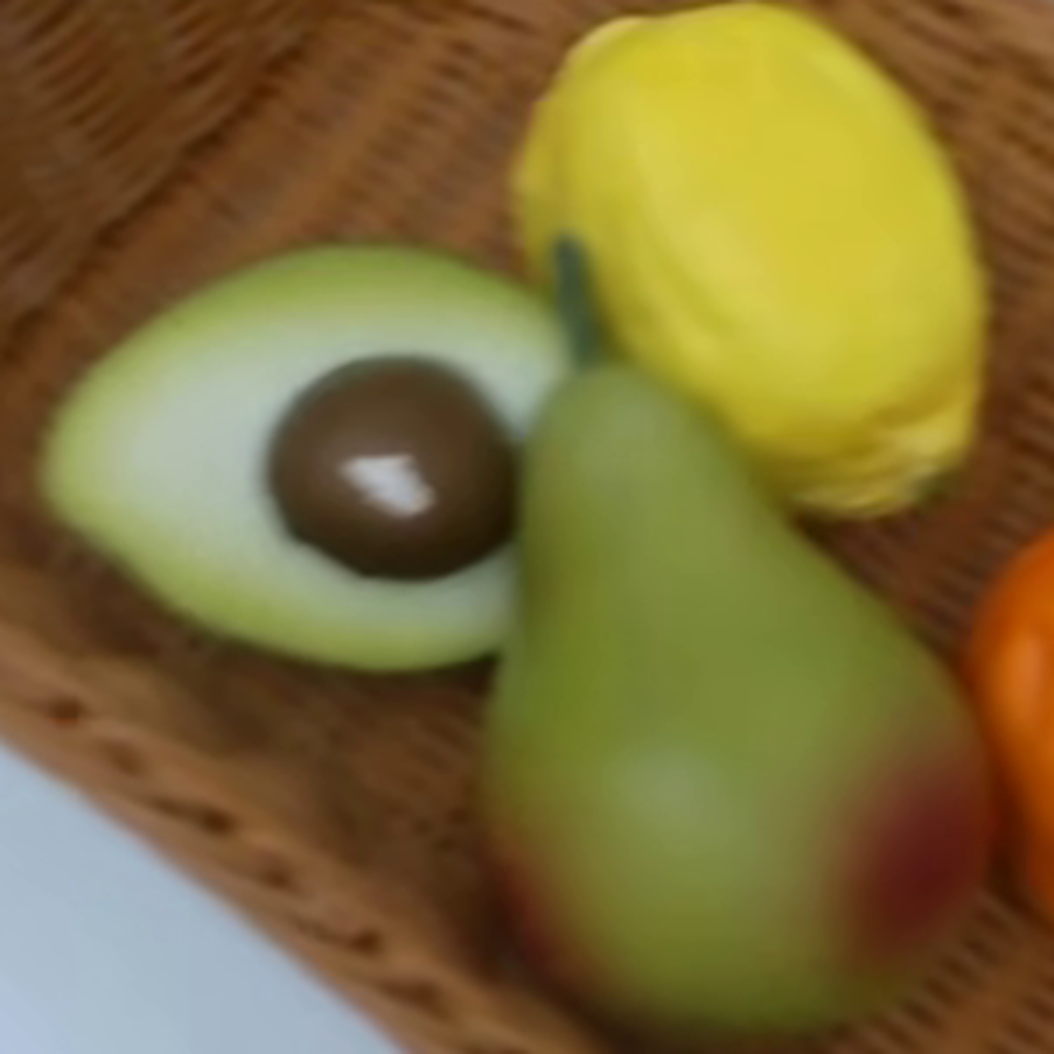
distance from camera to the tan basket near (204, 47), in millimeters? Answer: I'd say 358 millimeters.
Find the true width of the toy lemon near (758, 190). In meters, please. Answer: Looks like 0.06 meters.
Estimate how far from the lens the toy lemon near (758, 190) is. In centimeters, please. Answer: The depth is 31 centimeters.
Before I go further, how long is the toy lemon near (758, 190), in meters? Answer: I'd put the toy lemon near (758, 190) at 0.08 meters.
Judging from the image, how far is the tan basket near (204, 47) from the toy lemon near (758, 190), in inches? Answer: Roughly 4 inches in a straight line.
